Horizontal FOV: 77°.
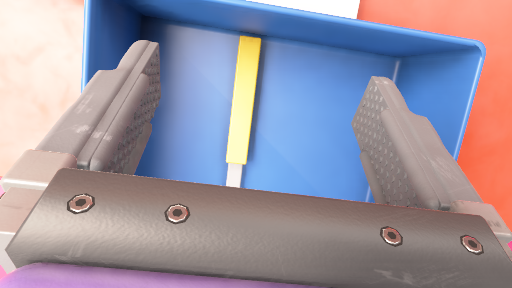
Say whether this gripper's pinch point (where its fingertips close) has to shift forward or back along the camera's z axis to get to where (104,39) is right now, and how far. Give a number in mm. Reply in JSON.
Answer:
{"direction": "forward", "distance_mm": 84}

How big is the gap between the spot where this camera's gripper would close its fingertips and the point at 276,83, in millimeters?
193

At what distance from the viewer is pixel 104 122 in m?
0.09

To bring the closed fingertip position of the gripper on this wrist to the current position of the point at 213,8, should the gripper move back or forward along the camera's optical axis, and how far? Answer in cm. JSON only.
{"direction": "forward", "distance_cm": 8.1}

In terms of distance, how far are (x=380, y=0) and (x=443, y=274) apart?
33.7 cm

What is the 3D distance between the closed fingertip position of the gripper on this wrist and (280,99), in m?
0.19

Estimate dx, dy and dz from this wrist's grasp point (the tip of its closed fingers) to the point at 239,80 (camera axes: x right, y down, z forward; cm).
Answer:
(-2.0, -3.7, 17.1)

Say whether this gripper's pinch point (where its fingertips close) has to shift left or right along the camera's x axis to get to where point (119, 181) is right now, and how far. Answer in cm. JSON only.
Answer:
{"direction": "left", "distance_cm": 3.1}

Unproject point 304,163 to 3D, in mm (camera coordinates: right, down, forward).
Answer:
(54, 22, 359)

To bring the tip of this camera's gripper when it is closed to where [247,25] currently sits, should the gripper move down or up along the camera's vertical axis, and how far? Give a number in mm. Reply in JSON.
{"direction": "up", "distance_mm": 77}

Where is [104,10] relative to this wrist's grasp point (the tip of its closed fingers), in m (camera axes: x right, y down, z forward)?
(-0.111, -0.068, 0.077)

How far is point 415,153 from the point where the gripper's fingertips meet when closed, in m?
0.07

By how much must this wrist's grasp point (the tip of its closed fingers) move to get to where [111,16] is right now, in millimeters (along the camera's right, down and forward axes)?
(-112, -69, 91)

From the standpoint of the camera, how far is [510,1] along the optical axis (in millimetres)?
343

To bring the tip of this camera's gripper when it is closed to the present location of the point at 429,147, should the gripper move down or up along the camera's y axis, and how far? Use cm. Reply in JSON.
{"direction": "down", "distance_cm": 2.8}

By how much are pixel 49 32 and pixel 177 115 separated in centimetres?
14.8

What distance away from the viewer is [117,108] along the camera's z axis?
99 mm

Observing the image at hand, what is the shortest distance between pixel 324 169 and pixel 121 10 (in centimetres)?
25.2

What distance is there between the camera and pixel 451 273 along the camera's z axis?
61 millimetres

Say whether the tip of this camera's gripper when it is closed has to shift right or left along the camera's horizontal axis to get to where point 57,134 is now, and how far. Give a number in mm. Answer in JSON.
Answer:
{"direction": "left", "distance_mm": 56}
